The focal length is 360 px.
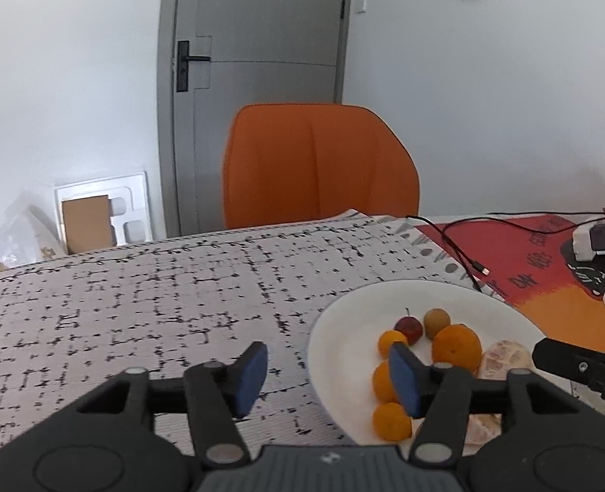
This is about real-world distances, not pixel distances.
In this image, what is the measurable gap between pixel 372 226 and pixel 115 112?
1362 millimetres

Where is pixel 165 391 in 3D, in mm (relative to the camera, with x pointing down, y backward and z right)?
(39, -86, -38)

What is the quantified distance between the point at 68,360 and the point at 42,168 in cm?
151.4

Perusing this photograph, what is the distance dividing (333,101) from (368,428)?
1693mm

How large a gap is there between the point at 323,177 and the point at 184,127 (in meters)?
0.965

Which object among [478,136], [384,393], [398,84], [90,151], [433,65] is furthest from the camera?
[90,151]

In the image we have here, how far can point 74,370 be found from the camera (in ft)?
0.775

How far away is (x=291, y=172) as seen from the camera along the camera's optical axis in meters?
0.736

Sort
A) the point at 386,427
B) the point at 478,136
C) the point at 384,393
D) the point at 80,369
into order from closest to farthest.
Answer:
the point at 386,427 < the point at 384,393 < the point at 80,369 < the point at 478,136

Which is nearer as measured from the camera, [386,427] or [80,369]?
[386,427]

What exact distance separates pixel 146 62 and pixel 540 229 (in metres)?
1.547

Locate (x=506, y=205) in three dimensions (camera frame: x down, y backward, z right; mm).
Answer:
(-119, -865, 563)

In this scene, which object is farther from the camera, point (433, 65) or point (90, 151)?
point (90, 151)

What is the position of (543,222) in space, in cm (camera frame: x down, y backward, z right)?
(-5.6, -61.5, 49.9)

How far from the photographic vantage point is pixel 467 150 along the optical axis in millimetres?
977

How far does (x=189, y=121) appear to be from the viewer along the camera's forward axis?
4.804 ft

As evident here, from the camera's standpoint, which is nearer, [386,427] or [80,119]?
[386,427]

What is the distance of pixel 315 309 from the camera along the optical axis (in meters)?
0.333

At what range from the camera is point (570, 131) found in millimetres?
631

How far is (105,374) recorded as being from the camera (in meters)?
0.236

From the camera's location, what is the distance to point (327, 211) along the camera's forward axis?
80.6 cm

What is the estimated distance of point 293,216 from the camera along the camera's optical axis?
29.22 inches

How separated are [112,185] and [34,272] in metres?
1.226
